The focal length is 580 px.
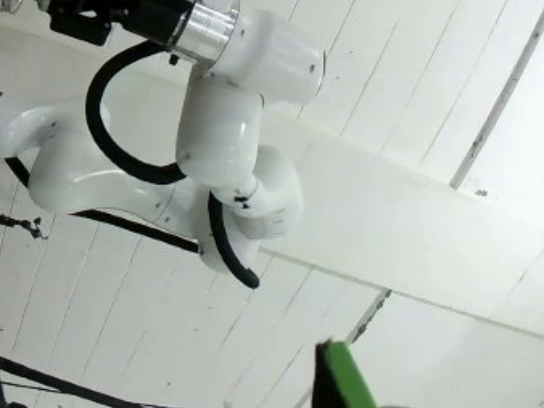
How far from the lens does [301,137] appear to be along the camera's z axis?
2.292 meters

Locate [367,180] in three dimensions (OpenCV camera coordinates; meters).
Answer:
(0.406, -0.096, 2.442)

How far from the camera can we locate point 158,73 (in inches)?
82.20

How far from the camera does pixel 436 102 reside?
2.342 meters

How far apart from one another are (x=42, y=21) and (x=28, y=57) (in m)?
0.146

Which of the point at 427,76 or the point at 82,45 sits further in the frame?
the point at 427,76

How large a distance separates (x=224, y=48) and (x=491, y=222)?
7.746ft

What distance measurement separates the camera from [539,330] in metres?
3.099

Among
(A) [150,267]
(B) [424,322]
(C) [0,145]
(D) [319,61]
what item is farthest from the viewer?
(B) [424,322]

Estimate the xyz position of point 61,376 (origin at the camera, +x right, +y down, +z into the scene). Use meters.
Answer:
(-1.053, 0.902, 2.764)

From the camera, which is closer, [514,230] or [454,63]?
[454,63]

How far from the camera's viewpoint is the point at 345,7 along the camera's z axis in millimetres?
2091

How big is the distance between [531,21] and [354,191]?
107.3 cm

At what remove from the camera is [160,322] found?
2.677 metres

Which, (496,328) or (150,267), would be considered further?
(496,328)

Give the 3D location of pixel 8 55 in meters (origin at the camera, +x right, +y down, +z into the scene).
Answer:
(-0.951, -0.548, 1.926)

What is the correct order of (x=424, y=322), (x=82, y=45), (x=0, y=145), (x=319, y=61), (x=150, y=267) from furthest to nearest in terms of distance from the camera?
1. (x=424, y=322)
2. (x=150, y=267)
3. (x=82, y=45)
4. (x=0, y=145)
5. (x=319, y=61)

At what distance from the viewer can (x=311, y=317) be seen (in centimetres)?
280.8

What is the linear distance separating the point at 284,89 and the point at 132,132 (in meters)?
1.645

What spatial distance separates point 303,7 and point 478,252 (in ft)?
4.812

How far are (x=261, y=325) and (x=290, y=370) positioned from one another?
0.369 metres

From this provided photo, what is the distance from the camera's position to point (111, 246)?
7.963ft

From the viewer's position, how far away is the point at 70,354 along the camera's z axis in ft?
8.847
